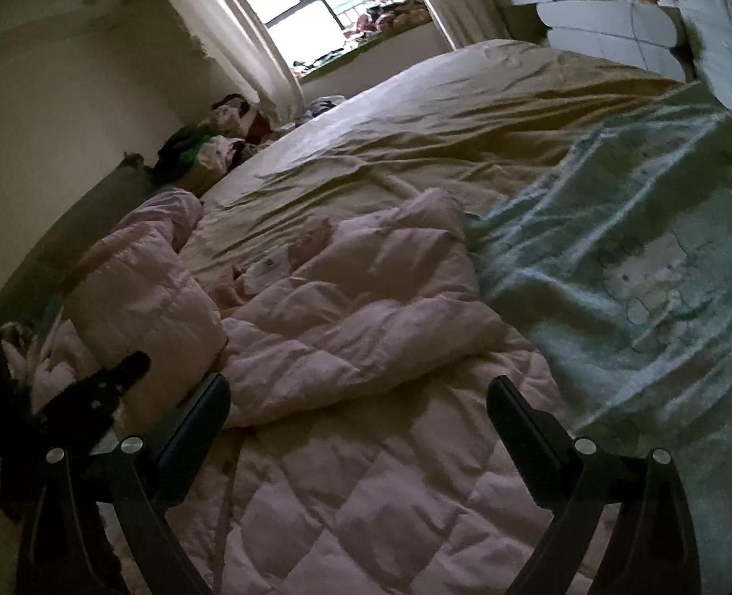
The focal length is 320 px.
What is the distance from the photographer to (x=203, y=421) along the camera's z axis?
0.291 feet

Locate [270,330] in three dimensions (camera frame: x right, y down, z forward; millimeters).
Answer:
(-94, 33, 305)

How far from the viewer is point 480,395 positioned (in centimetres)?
17.4

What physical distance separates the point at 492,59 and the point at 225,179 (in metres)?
1.440

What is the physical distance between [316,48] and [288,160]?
2309 millimetres

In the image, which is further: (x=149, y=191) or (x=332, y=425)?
(x=149, y=191)

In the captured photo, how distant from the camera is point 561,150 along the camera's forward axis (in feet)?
1.003

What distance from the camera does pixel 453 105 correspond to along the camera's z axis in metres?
0.573

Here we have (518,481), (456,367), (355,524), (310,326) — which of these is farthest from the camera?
(310,326)

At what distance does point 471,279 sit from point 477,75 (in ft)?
2.471

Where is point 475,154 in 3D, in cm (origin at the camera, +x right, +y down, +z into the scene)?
(15.8, -20.3, 40.2)

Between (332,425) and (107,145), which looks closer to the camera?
(332,425)

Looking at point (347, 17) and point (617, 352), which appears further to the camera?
point (347, 17)

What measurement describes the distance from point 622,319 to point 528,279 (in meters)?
0.083

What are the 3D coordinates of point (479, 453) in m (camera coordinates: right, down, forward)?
(0.063, 0.086, 0.153)

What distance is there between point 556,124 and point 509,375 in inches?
15.45

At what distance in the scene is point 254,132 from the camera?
1.919 m

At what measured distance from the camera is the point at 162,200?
39.18 inches

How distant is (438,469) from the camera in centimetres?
15.8

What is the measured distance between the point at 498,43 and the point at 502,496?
142.1cm

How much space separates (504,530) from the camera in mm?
115

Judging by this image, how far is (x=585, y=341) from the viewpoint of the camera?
0.178 m

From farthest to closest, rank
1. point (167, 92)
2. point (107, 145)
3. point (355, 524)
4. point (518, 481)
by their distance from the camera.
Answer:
point (167, 92), point (107, 145), point (355, 524), point (518, 481)
